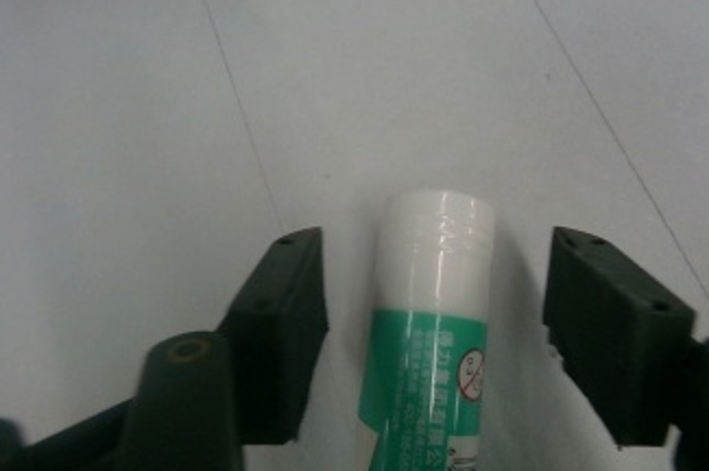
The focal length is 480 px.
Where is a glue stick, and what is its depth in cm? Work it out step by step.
Pixel: (424, 352)
Opposite edges: (368, 342), (484, 351)
Size in pixels = √((484 - 368)² + (351 - 342)²) = 116 px
Actual size ≈ 2.3 cm
Distance = focal length × actual size / size in pixels = 480 × 2.3 / 116 = 9.5 cm
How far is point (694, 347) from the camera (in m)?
0.065
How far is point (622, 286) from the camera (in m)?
0.069
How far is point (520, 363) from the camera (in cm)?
11.2
